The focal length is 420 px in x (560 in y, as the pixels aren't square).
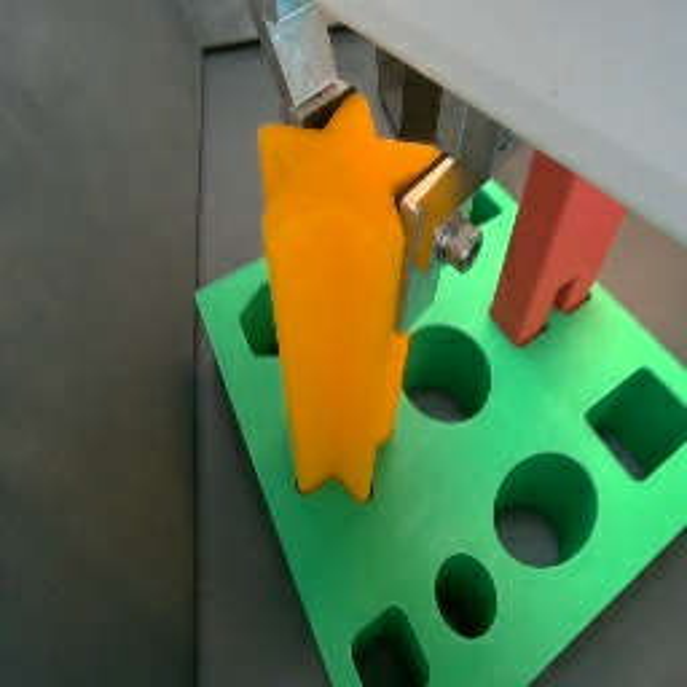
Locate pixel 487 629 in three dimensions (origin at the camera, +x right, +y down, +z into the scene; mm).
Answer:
(69, 96, 189)

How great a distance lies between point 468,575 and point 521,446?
56 millimetres

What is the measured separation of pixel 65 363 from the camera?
0.753 ft

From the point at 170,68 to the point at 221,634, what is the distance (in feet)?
1.427

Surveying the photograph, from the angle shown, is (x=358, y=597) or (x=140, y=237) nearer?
(x=358, y=597)

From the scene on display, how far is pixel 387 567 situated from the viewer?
0.626 feet

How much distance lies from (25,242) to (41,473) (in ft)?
0.356

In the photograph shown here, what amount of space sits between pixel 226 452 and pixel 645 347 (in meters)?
0.259

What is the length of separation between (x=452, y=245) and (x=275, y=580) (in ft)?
0.621

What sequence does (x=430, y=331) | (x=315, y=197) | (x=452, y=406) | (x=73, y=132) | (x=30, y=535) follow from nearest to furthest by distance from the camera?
1. (x=315, y=197)
2. (x=30, y=535)
3. (x=430, y=331)
4. (x=452, y=406)
5. (x=73, y=132)

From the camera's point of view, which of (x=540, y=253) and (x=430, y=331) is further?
(x=430, y=331)

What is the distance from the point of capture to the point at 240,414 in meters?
0.233

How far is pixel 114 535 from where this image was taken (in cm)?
21.1

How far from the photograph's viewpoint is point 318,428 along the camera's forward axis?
0.572ft

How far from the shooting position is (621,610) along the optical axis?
0.732 ft

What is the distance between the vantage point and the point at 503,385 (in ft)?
0.756

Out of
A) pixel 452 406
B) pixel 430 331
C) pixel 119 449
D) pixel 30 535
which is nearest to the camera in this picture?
pixel 30 535

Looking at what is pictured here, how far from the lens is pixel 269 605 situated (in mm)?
232

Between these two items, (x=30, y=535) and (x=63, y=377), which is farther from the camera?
(x=63, y=377)

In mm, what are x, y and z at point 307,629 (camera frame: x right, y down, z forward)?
(-15, 115, 226)

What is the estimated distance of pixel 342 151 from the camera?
121 mm

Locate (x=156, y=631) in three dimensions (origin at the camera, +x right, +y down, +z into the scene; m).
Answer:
(-0.089, 0.107, 0.208)

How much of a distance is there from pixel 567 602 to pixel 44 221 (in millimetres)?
324
